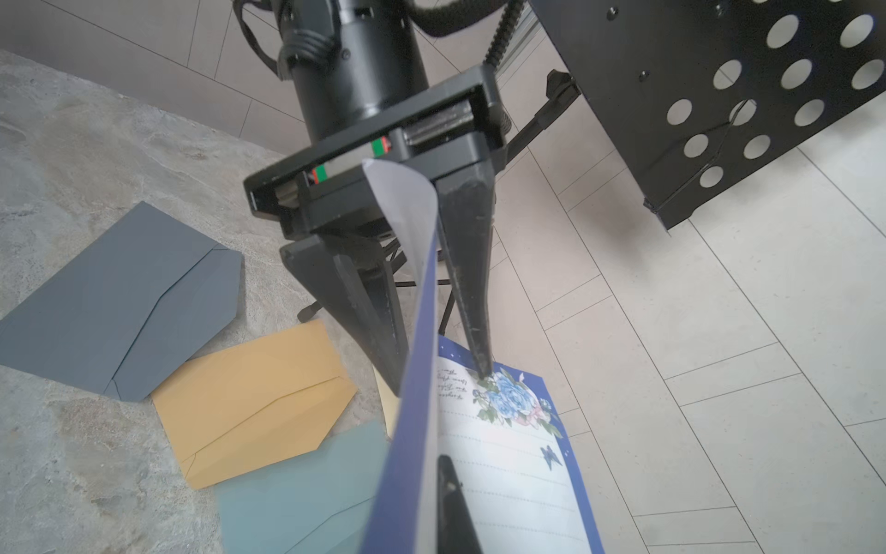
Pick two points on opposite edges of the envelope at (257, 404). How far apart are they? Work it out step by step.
Real size ≈ 14.4 cm
Endpoints: (238, 345), (277, 461)
Size in the image = √((277 - 238)² + (461 - 345)²) = 122 px
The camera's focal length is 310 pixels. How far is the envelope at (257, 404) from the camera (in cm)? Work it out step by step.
Distance = focal length × real size / size in the image = 310 × 14.4 / 122 = 36.6 cm
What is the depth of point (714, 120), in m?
0.34
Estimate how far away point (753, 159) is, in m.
0.35
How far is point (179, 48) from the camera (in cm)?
49.1
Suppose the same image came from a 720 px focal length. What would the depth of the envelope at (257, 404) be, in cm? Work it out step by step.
Distance = focal length × real size / size in the image = 720 × 14.4 / 122 = 85.0 cm
